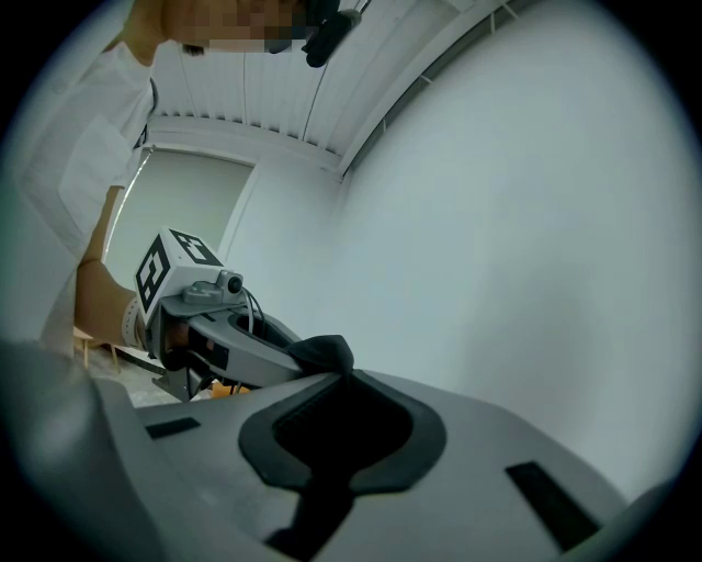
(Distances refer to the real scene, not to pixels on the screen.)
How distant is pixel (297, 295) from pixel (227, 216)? Approximately 112 centimetres
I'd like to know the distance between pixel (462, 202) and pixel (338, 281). Approximately 90 centimetres
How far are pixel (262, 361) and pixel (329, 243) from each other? Approximately 169 centimetres
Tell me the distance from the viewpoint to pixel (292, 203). Approximately 158 centimetres
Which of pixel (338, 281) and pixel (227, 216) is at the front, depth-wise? Pixel (338, 281)
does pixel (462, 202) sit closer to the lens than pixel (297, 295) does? Yes
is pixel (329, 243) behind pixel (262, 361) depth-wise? Yes
